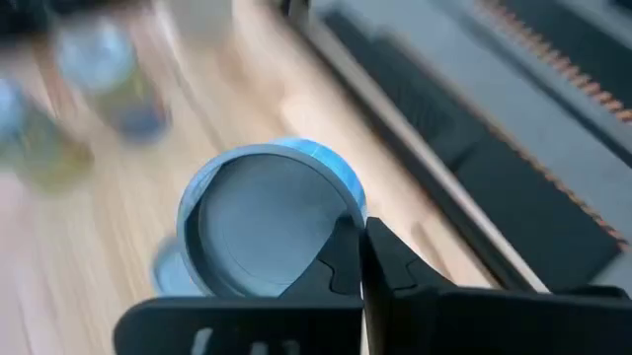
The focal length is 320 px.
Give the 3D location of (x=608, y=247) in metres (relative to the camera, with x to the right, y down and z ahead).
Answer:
(0.341, 0.080, 0.376)

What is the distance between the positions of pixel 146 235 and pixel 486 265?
38.2 cm

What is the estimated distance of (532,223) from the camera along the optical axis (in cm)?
39.1

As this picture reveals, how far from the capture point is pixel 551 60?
1.705 ft

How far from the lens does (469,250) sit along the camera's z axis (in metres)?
0.386

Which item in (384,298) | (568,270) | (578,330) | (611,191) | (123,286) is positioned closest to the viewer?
(578,330)

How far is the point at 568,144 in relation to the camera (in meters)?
0.447

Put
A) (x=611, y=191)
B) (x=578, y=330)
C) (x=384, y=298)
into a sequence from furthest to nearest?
(x=611, y=191)
(x=384, y=298)
(x=578, y=330)

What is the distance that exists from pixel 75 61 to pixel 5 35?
30.4cm

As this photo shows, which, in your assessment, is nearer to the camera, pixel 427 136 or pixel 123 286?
pixel 123 286

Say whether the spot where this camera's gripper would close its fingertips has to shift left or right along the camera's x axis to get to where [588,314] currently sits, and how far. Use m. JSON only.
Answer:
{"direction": "right", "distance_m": 0.019}

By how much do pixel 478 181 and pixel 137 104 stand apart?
41.0 cm

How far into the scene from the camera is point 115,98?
299mm

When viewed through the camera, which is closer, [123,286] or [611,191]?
[123,286]

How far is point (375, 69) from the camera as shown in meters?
0.501

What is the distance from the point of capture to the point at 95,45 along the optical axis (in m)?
0.318

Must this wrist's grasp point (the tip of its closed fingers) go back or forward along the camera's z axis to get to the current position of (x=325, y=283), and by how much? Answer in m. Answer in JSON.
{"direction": "back", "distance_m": 0.045}

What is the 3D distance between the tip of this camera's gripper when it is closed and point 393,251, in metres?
0.031

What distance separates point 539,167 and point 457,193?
0.126m

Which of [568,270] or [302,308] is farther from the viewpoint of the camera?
[568,270]

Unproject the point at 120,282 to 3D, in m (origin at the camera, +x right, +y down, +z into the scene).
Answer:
(-0.193, 0.101, 0.310)

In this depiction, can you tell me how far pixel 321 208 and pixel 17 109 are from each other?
0.320 meters

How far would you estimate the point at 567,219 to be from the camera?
15.43 inches

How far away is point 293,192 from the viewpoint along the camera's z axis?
114mm

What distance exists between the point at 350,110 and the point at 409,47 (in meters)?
0.163

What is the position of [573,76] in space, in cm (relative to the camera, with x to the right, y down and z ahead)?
(40.1, -16.2, 50.3)

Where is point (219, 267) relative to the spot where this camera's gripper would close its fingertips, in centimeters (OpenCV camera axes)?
(-4.9, 1.6, 1.6)
